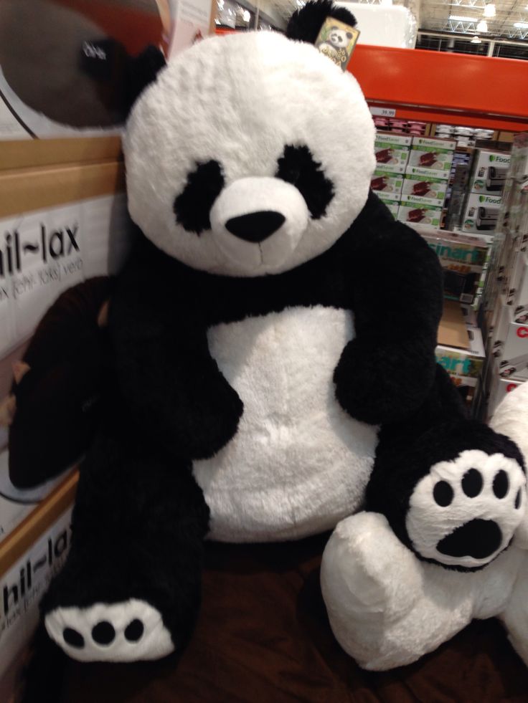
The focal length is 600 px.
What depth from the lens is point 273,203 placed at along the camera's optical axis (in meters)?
0.53

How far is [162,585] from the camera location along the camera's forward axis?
59 cm

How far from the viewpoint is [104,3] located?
23.4 inches

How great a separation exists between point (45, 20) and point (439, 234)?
920 mm

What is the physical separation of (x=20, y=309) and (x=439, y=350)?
764mm

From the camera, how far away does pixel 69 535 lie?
700 mm

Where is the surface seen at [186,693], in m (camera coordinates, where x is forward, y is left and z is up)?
(0.61, 0.08, -0.35)

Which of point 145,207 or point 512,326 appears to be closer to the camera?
point 145,207

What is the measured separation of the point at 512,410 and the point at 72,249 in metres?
0.54

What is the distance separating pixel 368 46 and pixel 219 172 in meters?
0.53

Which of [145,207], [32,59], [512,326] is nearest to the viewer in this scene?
[32,59]

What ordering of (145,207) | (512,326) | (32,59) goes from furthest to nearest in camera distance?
(512,326) → (145,207) → (32,59)

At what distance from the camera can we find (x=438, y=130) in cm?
198

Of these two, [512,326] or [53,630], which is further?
[512,326]

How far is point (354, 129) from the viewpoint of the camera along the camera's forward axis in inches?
23.6

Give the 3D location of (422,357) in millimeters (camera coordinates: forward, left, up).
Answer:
(640, -171, -7)

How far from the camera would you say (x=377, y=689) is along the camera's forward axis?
0.61 metres

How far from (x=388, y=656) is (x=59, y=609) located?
12.7 inches

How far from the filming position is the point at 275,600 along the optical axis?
669 mm

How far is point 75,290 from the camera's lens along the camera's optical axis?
2.10ft

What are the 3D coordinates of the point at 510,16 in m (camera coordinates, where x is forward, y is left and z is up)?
(9.66, -4.00, 5.43)

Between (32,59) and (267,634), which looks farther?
(267,634)

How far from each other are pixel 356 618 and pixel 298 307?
0.32m
